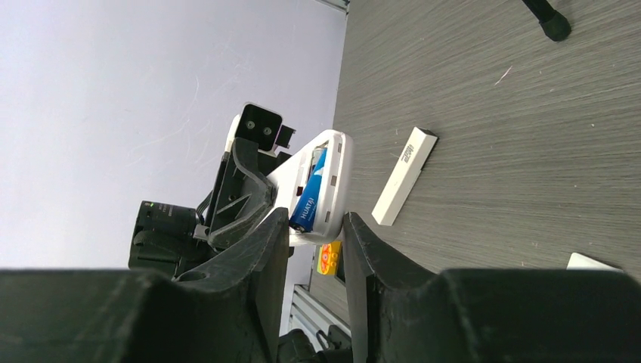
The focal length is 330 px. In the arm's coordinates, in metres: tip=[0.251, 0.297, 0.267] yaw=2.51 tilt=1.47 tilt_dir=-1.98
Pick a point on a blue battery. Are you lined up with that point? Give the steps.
Blue battery: pixel (301, 221)
Going straight down, the gripper lands at: (622, 265)
Error right in the picture ≈ -0.002 m
Error up in the picture ≈ -0.001 m
Picture right, in the arm's axes = (cos(yaw), sin(yaw)) = (cos(2.51), sin(2.51)) = (-0.807, 0.590)
Picture up, in the arm's axes = (-sin(yaw), cos(yaw)) = (-0.590, -0.807)
Move = error right * picture right + error up * picture up = -0.002 * (-0.807, 0.590) + (-0.001) * (-0.590, -0.807) = (0.002, 0.000) m
Target = tip + move = (0.251, 0.297) + (0.002, 0.000) = (0.253, 0.297) m
Length of the move = sqrt(0.002^2 + 0.000^2) = 0.002 m
Lined up (within 0.02 m)? 0.002 < 0.02, so yes
